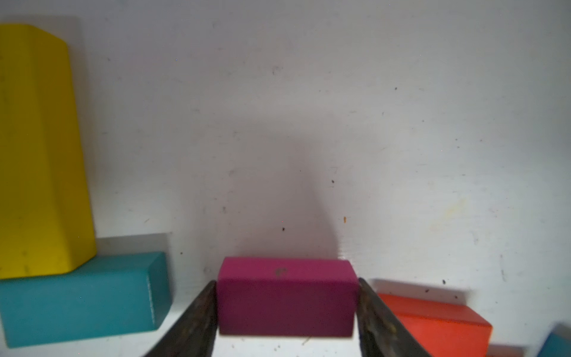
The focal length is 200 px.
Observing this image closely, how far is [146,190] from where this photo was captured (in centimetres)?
9.3

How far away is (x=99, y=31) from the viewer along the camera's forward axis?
0.271ft

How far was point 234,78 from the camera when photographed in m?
0.089

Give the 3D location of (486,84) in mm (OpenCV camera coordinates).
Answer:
(99, -42, 98)

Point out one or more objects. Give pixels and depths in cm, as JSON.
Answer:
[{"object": "small magenta rectangular block", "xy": [285, 309], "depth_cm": 8.2}]

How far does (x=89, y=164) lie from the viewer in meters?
0.089

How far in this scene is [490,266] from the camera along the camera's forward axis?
0.365ft

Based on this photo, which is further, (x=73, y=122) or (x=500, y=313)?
(x=500, y=313)

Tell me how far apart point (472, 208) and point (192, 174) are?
0.144 meters

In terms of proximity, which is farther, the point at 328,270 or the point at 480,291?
the point at 480,291

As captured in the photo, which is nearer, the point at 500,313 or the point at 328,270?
the point at 328,270

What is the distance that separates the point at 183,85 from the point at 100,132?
4.1 centimetres

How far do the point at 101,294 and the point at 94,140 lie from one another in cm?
6.2

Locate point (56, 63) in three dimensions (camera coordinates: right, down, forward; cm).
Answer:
(-9.0, -4.1, 7.9)

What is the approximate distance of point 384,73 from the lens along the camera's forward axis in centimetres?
9.4

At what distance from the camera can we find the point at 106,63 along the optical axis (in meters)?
0.084

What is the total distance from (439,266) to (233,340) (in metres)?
0.117

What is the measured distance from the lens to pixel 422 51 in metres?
0.094
